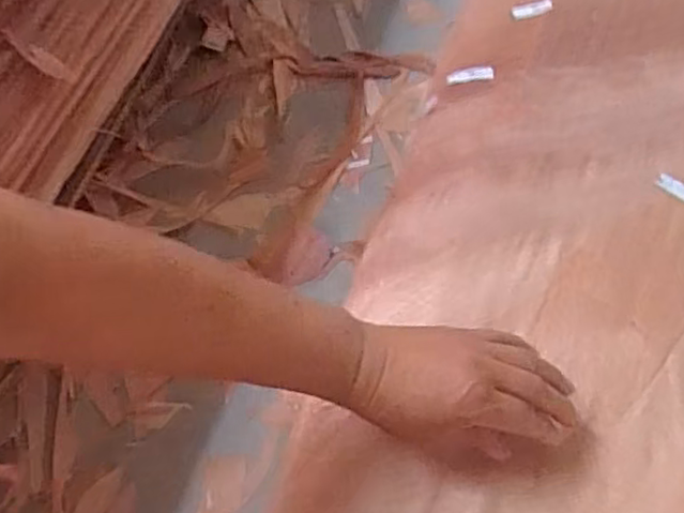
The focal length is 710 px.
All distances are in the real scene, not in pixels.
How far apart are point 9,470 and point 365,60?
49.57 inches

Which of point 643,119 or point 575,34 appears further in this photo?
point 575,34

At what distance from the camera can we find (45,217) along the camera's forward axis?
12.51 inches

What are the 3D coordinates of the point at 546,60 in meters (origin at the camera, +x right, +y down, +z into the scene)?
(0.184, -0.176, 0.636)

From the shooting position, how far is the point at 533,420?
1.375 ft

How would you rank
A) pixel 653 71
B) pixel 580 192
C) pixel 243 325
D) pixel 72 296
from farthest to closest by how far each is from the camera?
pixel 653 71
pixel 580 192
pixel 243 325
pixel 72 296

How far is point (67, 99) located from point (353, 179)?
64.6cm

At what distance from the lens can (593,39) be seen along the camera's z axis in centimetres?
65.1

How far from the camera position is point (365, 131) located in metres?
1.660

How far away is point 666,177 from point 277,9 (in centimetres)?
155.1

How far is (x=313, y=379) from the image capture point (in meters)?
0.401

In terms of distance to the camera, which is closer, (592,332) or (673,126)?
(592,332)

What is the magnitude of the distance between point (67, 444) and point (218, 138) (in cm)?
74.3

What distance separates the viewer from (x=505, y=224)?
1.794ft

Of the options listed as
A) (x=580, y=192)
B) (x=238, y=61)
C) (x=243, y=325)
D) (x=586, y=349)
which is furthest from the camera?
(x=238, y=61)

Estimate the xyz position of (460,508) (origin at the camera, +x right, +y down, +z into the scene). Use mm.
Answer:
(74, 156, 442)

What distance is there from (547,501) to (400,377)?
5.24 inches

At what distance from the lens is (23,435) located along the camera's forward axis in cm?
125.6

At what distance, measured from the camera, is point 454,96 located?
0.642m

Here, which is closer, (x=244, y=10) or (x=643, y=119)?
(x=643, y=119)

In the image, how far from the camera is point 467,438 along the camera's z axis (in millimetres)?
423

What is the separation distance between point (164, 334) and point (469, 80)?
0.406m

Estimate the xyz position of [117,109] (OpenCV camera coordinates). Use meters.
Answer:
(-0.409, -0.267, 1.298)
